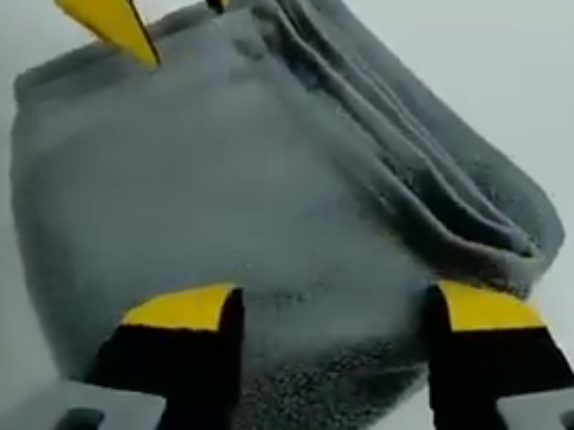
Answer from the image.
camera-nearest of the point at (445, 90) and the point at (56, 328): the point at (56, 328)
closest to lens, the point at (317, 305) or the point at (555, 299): the point at (317, 305)
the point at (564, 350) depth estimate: 0.16m
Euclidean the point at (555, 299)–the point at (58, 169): 0.22m
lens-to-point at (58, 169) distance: 0.17m
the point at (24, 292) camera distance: 0.17m
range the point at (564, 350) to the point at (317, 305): 0.12m
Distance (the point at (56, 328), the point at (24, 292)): 0.04m
